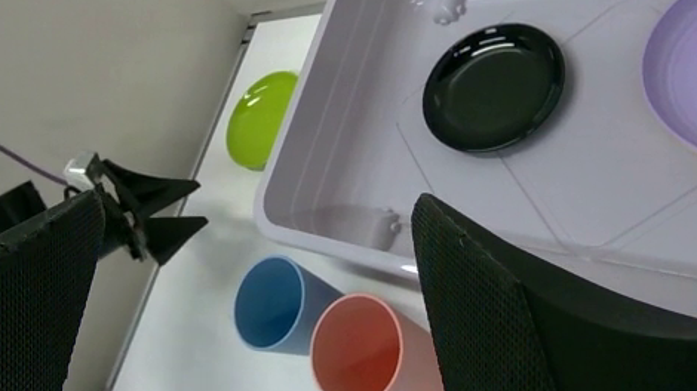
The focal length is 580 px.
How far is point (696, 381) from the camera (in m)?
0.048
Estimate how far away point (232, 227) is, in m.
0.802
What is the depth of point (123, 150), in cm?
88.8
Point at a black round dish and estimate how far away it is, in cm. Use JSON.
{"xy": [494, 86], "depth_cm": 60.6}
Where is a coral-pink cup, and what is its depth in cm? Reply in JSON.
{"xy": [372, 356], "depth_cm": 50.7}
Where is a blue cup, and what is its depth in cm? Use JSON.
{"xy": [283, 298], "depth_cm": 57.7}
